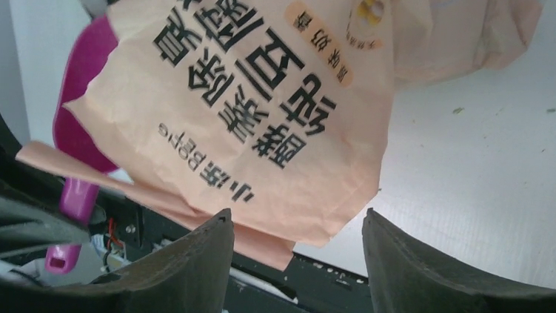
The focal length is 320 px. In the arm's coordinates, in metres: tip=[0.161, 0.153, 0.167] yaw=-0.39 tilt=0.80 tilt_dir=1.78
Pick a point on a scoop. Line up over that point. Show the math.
Scoop: at (97, 42)
Where the gripper would land: (336, 190)
Error right in the picture ~ -0.170 m
Error up in the picture ~ 0.089 m
Picture right, in the arm's axes = (cos(yaw), sin(yaw)) = (cos(-0.39), sin(-0.39)) = (0.925, -0.380)
Picture up, in the arm's axes = (-sin(yaw), cos(yaw)) = (0.380, 0.925)
Move = error right * picture right + error up * picture up = -0.170 * (0.925, -0.380) + 0.089 * (0.380, 0.925) = (-0.123, 0.147) m
New position = tip + move = (0.161, 0.153) + (-0.123, 0.147) = (0.038, 0.300) m
Length of the move = sqrt((-0.123)**2 + 0.147**2) = 0.192 m
Lined up to begin with (within 0.02 m)? 0.192 >= 0.02, so no
